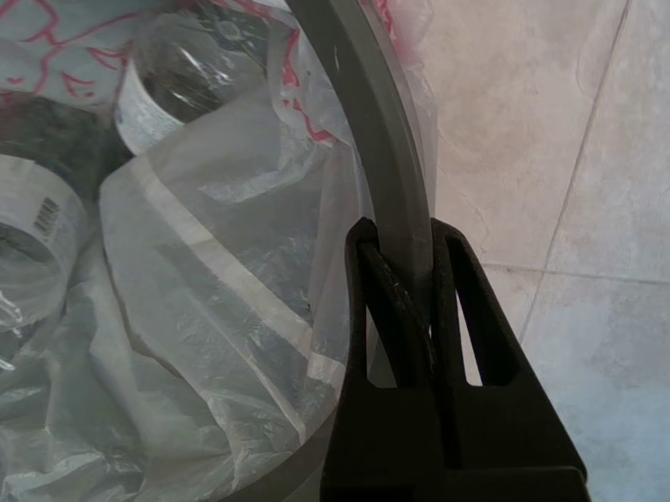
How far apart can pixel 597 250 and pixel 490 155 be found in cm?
14.7

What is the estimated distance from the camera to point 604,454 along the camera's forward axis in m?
0.543

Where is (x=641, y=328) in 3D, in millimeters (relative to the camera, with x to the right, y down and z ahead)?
(317, 80, 470)

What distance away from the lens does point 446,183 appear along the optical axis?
40.5 cm

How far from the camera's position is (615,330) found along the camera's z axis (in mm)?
472

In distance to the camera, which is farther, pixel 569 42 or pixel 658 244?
pixel 658 244

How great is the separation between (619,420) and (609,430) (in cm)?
1.7

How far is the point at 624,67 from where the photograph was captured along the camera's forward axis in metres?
0.352

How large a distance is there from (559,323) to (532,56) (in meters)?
0.261

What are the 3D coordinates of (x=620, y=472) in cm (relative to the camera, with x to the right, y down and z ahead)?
(34.9, 27.1, 55.4)

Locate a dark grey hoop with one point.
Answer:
(376, 141)

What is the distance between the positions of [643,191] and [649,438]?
32.1cm

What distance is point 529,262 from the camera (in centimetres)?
43.9

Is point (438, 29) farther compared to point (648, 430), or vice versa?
point (648, 430)

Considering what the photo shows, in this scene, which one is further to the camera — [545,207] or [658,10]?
[545,207]

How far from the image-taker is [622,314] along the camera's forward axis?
1.518 feet

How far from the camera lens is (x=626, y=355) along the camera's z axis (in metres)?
0.484

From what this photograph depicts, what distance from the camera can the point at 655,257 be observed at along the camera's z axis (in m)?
0.434
